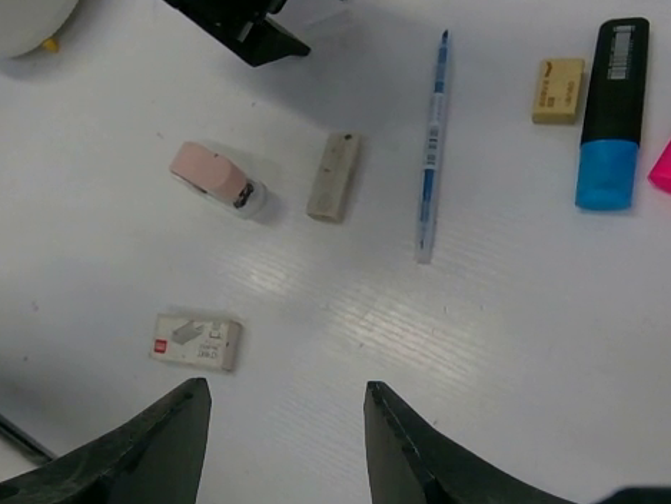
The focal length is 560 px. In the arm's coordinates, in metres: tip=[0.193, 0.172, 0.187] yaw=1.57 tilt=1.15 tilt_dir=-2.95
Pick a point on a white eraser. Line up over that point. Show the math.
White eraser: pixel (202, 342)
Where the gripper would land: (422, 428)
Error right in the picture ~ -0.129 m
Error up in the picture ~ 0.053 m
Picture right, in the arm's axes = (cos(yaw), sin(yaw)) = (cos(1.57), sin(1.57)) = (0.001, 1.000)
Picture up, in the arm's axes = (-sin(yaw), cos(yaw)) = (-1.000, 0.001)
Move = error right * picture right + error up * picture up = -0.129 * (0.001, 1.000) + 0.053 * (-1.000, 0.001) = (-0.053, -0.129) m
Goal = tip + move = (0.193, 0.172) + (-0.053, -0.129) = (0.140, 0.043) m
Distance to move = sqrt((-0.053)**2 + (-0.129)**2) = 0.139 m
Lined up before moving (within 0.02 m)? 0.139 >= 0.02, so no
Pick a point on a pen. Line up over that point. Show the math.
Pen: pixel (438, 103)
Where the gripper would land: (422, 428)
Error right in the picture ~ 0.020 m
Error up in the picture ~ 0.186 m
Picture right, in the arm's axes = (cos(yaw), sin(yaw)) = (cos(1.57), sin(1.57)) = (0.001, 1.000)
Picture up, in the arm's axes = (-sin(yaw), cos(yaw)) = (-1.000, 0.001)
Move = error right * picture right + error up * picture up = 0.020 * (0.001, 1.000) + 0.186 * (-1.000, 0.001) = (-0.186, 0.020) m
Goal = tip + move = (0.193, 0.172) + (-0.186, 0.020) = (0.007, 0.192) m
Distance to move = sqrt((-0.186)**2 + 0.020**2) = 0.187 m
Lined up before moving (within 0.02 m)? 0.187 >= 0.02, so no
